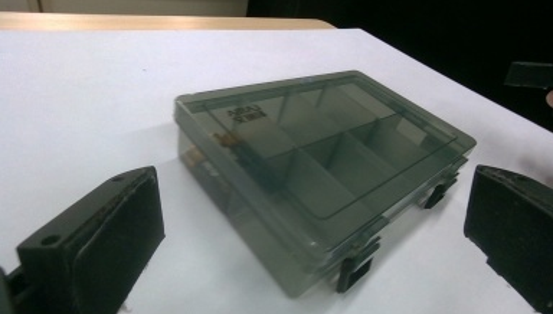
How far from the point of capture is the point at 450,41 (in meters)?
0.853

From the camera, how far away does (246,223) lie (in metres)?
0.173

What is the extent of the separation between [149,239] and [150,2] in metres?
1.692

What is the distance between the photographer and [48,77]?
0.827 ft

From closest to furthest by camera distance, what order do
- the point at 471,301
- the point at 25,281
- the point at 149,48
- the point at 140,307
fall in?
1. the point at 25,281
2. the point at 140,307
3. the point at 471,301
4. the point at 149,48

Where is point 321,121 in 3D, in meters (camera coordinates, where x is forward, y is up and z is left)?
(0.233, 0.026, -0.034)

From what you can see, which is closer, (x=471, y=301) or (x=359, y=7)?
(x=471, y=301)

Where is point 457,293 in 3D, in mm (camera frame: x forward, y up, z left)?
(193, -86, -114)

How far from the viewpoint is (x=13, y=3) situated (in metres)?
1.141

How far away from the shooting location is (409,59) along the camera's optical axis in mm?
564

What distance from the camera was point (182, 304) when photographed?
147 mm

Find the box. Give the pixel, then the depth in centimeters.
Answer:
(316,162), 18.9 centimeters

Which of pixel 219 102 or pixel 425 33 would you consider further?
pixel 425 33

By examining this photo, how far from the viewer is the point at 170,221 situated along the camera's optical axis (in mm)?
180

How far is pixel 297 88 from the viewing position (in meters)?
0.264

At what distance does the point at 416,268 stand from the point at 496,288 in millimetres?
58

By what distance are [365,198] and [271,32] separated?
0.384m

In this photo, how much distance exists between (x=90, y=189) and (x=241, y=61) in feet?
0.784
